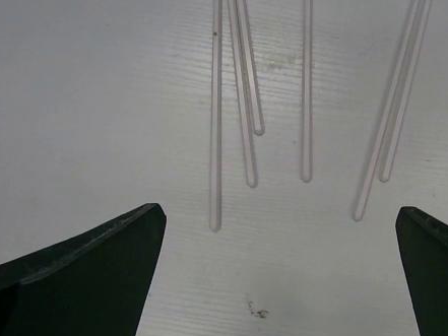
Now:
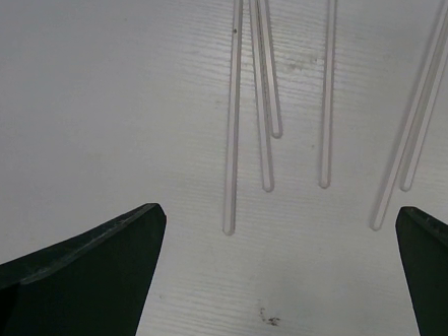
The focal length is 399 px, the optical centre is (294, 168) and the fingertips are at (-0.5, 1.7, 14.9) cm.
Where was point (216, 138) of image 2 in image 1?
[199, 138]
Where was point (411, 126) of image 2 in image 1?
[387, 120]
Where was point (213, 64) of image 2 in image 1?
[195, 66]
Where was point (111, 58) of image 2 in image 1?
[95, 63]
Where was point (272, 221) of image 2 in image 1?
[257, 216]
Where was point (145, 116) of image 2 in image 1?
[130, 118]
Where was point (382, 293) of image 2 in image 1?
[366, 282]
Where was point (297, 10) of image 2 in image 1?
[274, 13]
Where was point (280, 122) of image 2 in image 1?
[262, 119]
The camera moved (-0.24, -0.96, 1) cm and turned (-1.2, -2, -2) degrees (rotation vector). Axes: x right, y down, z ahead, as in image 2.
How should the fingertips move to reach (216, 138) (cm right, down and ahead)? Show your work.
Match in image 1: (199, 138)
Lens distortion: small, but the shift is too small to rely on once the turn is undone
Estimated depth ≈ 28.8 cm
Right of the camera = (x − centre x) × depth / focal length = (216 − 294) × 28.8 / 399 = -5.6 cm
Down from the camera = (y − centre y) × depth / focal length = (138 − 168) × 28.8 / 399 = -2.2 cm
From the fingertips = (right, down, depth) − fingertips = (-5.6, -2.2, 28.8) − (-0.5, 1.7, 14.9) = (-5.1, -3.9, 13.9) cm
Between the fingers? no
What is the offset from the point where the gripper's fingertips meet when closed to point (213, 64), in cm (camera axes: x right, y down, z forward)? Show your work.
Match in image 1: (195, 66)
Lens distortion: small
With the camera's turn undone = (195, 66) rotated by (1.2, 2, 2) degrees = (213, 55)
Disparity in y = 55 − 64 = -9 px, too small to triangulate
Estimated depth ≈ 28.8 cm
Right of the camera = (x − centre x) × depth / focal length = (213 − 294) × 28.8 / 399 = -5.8 cm
Down from the camera = (y − centre y) × depth / focal length = (64 − 168) × 28.8 / 399 = -7.5 cm
From the fingertips = (right, down, depth) − fingertips = (-5.8, -7.5, 28.8) − (-0.5, 1.7, 14.9) = (-5.3, -9.2, 13.9) cm
Between the fingers? no
